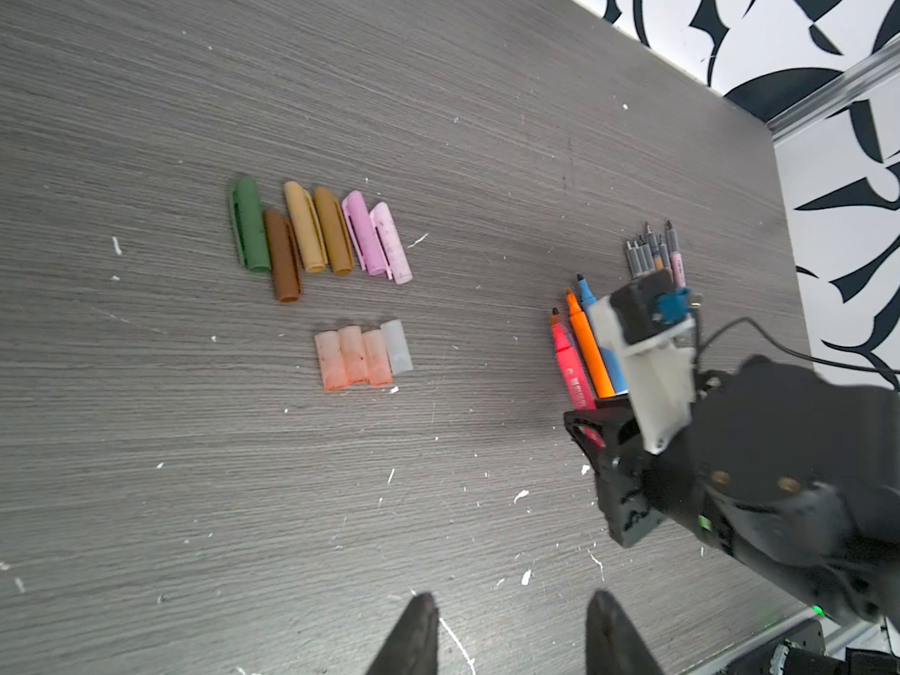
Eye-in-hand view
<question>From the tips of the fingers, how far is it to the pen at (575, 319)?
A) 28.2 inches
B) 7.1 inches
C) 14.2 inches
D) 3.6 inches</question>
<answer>C) 14.2 inches</answer>
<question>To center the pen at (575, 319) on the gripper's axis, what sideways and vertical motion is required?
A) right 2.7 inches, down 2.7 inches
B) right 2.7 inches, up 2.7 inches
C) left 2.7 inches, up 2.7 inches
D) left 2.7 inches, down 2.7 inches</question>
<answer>A) right 2.7 inches, down 2.7 inches</answer>
